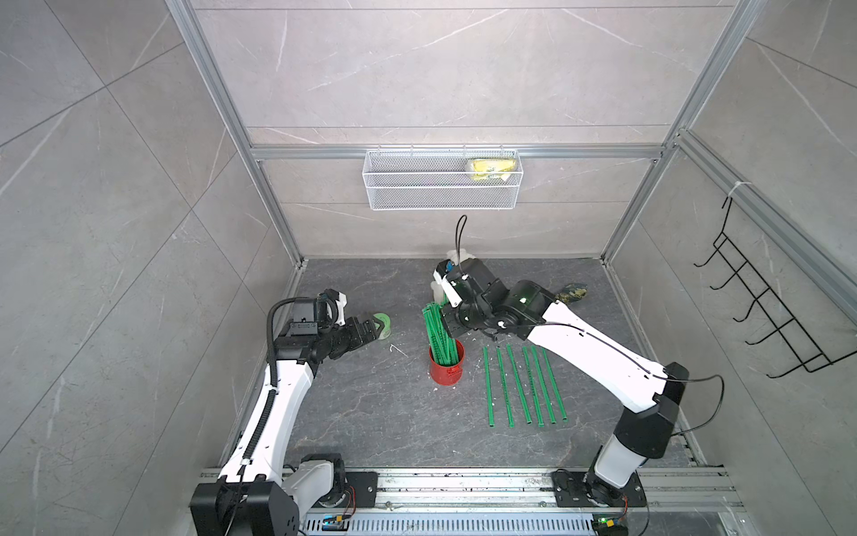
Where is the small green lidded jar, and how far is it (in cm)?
(383, 317), 100.3 cm
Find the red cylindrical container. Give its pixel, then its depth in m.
(446, 375), 0.853 m
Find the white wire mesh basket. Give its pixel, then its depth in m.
(486, 179), 0.908 m
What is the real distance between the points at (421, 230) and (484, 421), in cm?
66.7
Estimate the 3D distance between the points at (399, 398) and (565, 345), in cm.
55.9
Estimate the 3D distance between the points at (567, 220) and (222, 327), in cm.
111.7
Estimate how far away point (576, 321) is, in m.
0.483
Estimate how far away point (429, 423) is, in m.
0.851
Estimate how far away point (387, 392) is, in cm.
90.2
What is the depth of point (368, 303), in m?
1.100
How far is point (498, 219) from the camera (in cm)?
114.6
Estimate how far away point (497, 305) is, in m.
0.533
